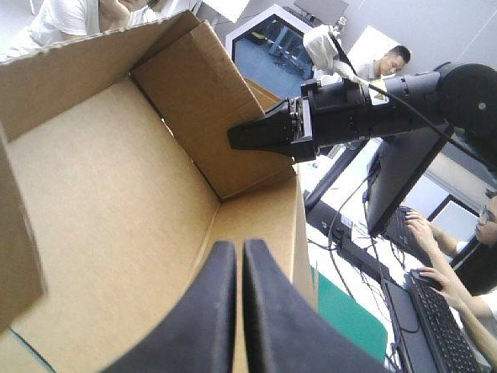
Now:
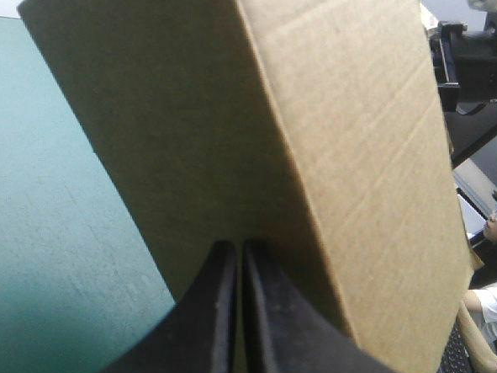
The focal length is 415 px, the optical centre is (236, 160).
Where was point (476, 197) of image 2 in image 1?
[466, 198]
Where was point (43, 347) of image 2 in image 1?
out of view
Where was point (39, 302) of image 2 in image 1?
out of view
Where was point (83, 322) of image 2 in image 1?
out of view
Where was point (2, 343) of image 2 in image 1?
out of view
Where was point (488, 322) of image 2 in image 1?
out of view
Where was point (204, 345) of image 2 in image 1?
on the gripper
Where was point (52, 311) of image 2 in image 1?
out of view
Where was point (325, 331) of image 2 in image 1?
on the gripper
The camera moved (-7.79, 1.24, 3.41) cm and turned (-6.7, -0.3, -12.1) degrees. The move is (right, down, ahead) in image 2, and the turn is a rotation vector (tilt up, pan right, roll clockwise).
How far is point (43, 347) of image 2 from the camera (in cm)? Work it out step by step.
In image 1: out of view, so can't triangulate
Depth: about 35.8 cm
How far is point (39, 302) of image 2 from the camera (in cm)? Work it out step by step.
In image 1: out of view, so can't triangulate
Depth: about 38.0 cm
